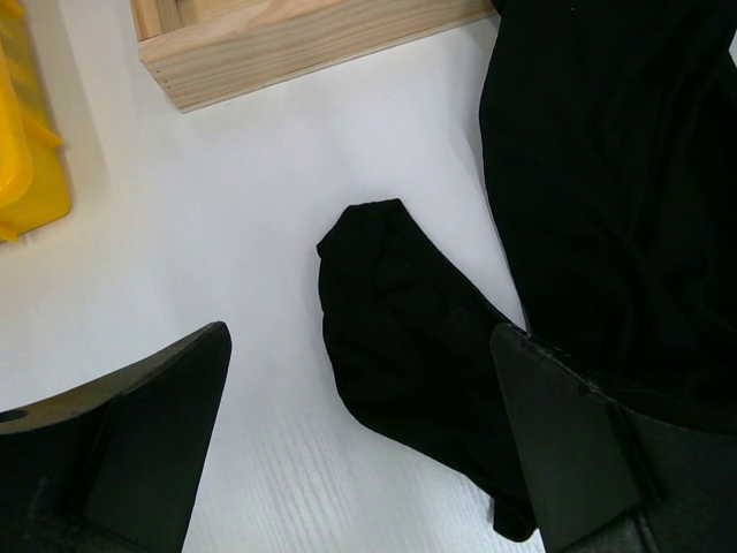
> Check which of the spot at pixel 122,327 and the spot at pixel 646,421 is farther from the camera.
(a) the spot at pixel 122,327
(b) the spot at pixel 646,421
(a)
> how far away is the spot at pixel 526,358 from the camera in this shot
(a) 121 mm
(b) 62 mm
(a)
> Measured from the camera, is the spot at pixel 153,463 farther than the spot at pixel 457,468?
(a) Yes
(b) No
(b)
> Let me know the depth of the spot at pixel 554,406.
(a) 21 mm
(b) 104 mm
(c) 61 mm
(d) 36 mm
(b)
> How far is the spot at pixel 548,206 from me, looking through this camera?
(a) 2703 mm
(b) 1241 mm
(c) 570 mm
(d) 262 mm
(d)
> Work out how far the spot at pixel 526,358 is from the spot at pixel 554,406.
19 mm
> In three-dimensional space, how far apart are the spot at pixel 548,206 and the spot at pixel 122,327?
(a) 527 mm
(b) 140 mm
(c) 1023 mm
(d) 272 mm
(d)
